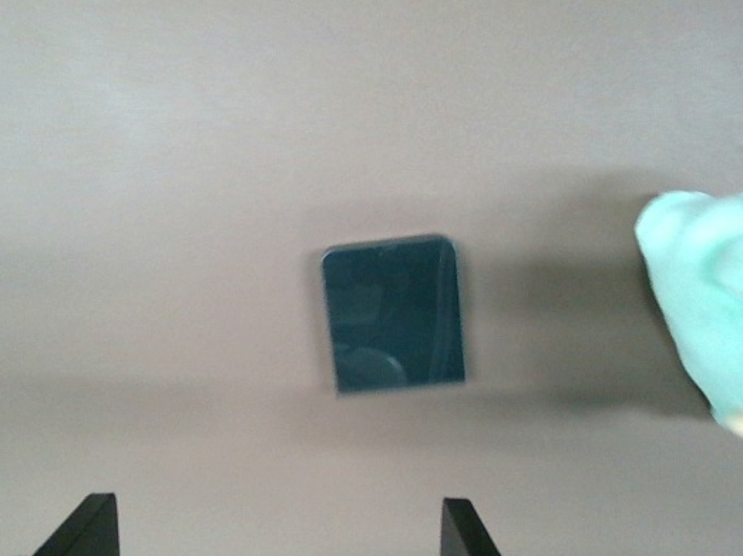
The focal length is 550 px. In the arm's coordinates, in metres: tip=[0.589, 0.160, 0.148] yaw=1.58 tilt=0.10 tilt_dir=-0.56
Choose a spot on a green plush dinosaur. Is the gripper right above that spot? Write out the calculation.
Green plush dinosaur: at (705, 245)
Spot straight below the gripper: (314, 358)
Gap right in the picture ≈ 0.168 m
Gap up in the picture ≈ 0.069 m
Picture right, in the arm's axes = (cos(yaw), sin(yaw)) = (cos(1.58), sin(1.58)) = (-0.009, 1.000)
Picture up, in the arm's axes = (-sin(yaw), cos(yaw)) = (-1.000, -0.009)
Move = gap right × picture right + gap up × picture up = 0.168 × (-0.009, 1.000) + 0.069 × (-1.000, -0.009) = (-0.071, 0.167) m
New position = tip + move = (0.589, 0.160) + (-0.071, 0.167) = (0.518, 0.327) m
Distance to move = √((-0.071)² + 0.167²) = 0.181 m
Lined up (within 0.02 m)? 0.181 ≥ 0.02, so no
